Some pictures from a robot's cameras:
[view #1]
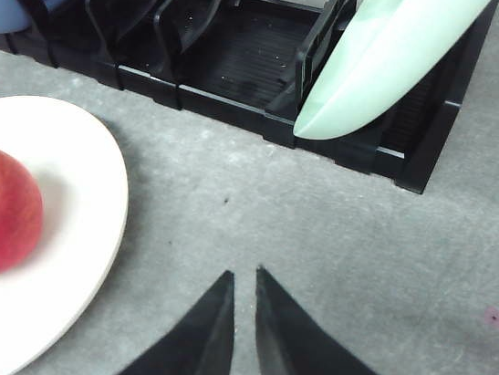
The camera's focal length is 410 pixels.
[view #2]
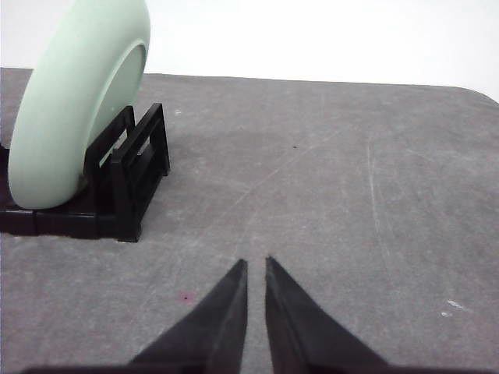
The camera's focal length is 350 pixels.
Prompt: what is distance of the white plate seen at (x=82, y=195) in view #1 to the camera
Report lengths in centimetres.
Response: Approx. 27.5cm

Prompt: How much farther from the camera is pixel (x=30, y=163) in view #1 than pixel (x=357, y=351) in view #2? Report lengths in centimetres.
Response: 22.9cm

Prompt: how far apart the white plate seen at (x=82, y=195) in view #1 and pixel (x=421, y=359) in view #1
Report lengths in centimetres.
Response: Approx. 22.3cm

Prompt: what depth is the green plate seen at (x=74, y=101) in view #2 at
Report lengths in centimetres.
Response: Approx. 21.5cm

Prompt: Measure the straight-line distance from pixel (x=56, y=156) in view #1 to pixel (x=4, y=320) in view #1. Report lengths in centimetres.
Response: Approx. 11.7cm

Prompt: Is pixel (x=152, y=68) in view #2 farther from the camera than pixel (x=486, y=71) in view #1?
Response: Yes

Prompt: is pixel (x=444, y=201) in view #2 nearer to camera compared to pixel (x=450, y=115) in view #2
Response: Yes

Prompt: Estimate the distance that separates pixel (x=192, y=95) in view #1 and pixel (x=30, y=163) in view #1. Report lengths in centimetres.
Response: Approx. 12.8cm

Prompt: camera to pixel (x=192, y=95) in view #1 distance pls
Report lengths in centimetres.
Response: Approx. 28.9cm

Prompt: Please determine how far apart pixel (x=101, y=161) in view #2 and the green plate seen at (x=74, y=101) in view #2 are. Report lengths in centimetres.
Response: Approx. 8.9cm

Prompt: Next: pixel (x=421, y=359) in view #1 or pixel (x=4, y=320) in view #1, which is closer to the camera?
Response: Pixel (x=421, y=359) in view #1

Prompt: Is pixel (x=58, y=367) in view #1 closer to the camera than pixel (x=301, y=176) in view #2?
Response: Yes

